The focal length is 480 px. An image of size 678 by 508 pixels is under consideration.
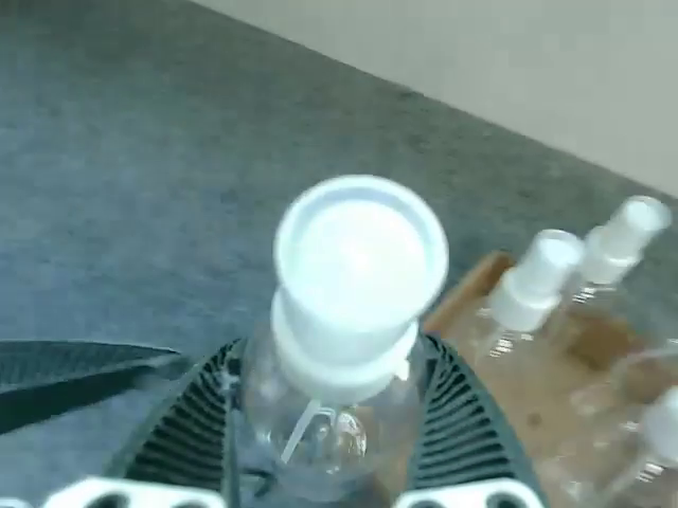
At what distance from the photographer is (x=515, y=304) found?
186mm

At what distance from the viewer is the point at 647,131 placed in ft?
1.227

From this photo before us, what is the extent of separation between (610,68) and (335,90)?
228 millimetres

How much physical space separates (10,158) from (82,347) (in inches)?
12.27

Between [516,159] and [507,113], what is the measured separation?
50 mm

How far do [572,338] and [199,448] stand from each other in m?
0.274

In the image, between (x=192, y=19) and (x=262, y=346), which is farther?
(x=192, y=19)

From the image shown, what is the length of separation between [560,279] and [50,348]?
178 millimetres

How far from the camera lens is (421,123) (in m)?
0.425

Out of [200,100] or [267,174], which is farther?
[200,100]

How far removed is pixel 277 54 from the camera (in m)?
0.476

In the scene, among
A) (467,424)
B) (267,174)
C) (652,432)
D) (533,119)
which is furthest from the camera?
(533,119)

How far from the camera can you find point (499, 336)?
0.208 m

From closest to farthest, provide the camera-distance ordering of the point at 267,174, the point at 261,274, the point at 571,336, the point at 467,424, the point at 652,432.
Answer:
the point at 467,424 → the point at 652,432 → the point at 571,336 → the point at 261,274 → the point at 267,174

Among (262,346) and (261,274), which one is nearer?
(262,346)

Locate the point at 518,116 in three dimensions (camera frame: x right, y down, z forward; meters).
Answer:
(0.147, -0.121, 0.422)

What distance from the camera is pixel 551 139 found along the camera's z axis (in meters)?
0.419

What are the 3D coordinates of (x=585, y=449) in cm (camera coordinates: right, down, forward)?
(13.3, 11.1, 27.2)

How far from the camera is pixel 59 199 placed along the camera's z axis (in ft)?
1.188

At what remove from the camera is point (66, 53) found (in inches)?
18.47

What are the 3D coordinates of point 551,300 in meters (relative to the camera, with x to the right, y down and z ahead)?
(0.079, 0.018, 0.188)

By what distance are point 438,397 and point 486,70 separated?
37.6 centimetres

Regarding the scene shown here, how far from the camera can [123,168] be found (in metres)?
0.383
